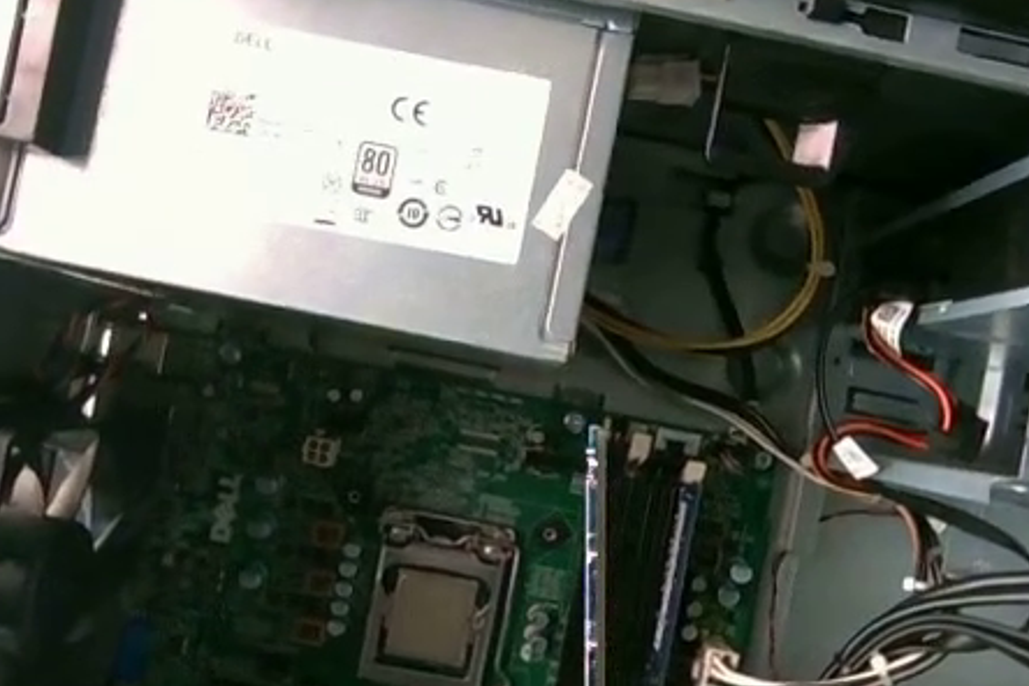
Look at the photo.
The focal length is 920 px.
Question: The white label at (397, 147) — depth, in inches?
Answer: Around 8.1 in.

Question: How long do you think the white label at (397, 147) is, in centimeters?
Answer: Roughly 7.9 cm at its longest.

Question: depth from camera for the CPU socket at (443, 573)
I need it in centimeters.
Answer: 34.0 cm, roughly.

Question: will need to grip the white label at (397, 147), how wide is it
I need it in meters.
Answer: I'd estimate 0.042 m.

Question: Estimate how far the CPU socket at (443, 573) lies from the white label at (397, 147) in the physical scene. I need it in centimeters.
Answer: Roughly 18.2 cm in a straight line.

